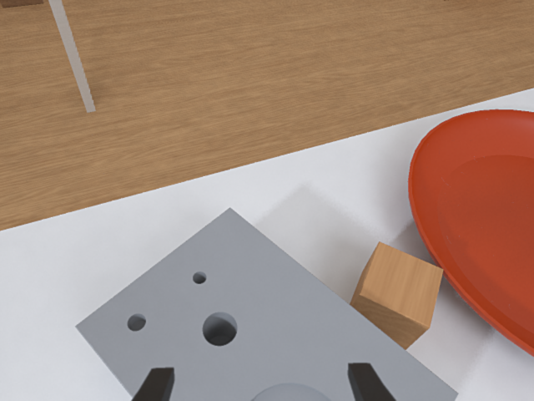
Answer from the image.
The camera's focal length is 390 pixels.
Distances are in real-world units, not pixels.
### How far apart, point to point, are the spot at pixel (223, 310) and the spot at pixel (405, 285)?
around 0.11 meters

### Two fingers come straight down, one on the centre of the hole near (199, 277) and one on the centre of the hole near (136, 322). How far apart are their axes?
around 0.04 meters

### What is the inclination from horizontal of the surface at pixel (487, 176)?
around 0°

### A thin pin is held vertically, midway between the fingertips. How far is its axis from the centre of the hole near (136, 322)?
around 0.07 meters

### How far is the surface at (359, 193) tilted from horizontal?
around 0°

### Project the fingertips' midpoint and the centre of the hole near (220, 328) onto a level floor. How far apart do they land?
around 0.05 meters

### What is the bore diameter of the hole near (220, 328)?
around 0.02 meters

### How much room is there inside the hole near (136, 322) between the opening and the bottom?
around 0.01 meters

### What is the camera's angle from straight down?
around 39°

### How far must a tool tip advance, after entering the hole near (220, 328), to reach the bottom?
around 0.03 meters

